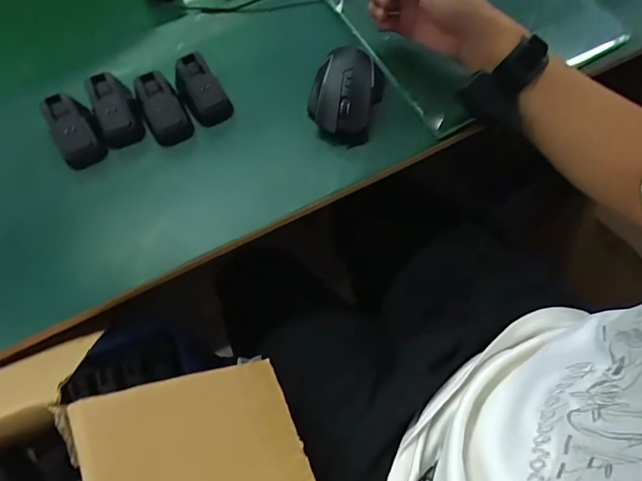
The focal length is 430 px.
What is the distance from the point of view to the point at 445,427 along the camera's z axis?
41.0 centimetres

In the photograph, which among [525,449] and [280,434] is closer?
[525,449]

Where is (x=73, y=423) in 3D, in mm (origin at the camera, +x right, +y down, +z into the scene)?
(-161, 119, 278)

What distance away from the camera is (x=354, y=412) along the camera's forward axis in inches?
17.11

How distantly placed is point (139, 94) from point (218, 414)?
0.325 metres

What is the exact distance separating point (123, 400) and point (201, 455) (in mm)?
71

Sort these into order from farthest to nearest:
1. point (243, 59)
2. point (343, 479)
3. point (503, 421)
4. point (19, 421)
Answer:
point (243, 59) → point (343, 479) → point (503, 421) → point (19, 421)

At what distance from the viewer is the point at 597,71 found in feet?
1.696

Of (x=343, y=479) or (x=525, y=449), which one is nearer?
(x=525, y=449)

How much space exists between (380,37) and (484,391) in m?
0.395

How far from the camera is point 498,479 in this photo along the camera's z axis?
0.323 metres

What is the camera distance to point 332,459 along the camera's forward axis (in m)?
0.418

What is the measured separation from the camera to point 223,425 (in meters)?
0.342

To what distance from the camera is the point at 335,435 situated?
1.393 feet

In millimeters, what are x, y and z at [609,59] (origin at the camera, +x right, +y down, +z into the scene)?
(349, -219, 519)

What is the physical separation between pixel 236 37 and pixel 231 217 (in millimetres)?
233

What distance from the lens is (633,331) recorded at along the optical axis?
1.000 feet

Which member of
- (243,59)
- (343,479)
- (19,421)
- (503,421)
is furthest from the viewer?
(243,59)

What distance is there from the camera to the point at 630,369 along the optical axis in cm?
30.2

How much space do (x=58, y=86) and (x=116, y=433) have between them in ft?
1.882

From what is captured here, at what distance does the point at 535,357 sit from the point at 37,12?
2.431 feet

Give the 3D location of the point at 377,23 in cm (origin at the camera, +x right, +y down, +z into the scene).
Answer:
(6.6, -25.4, 50.0)
